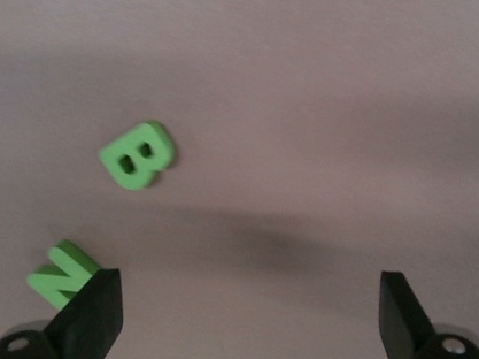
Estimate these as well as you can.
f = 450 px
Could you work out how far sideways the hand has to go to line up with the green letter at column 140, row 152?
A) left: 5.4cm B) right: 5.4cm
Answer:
A) left: 5.4cm
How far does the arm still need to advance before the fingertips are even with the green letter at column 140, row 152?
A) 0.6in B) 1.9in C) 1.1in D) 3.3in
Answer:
B) 1.9in
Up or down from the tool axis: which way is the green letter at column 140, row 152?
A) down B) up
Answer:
B) up
